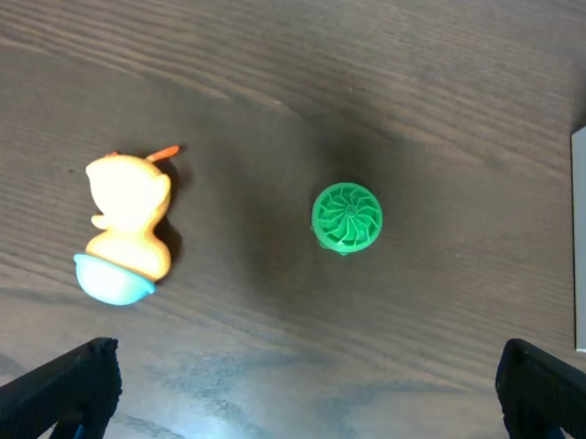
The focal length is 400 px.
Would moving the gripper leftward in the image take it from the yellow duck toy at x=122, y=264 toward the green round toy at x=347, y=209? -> no
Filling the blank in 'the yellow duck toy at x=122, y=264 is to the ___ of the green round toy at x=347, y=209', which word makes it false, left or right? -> right
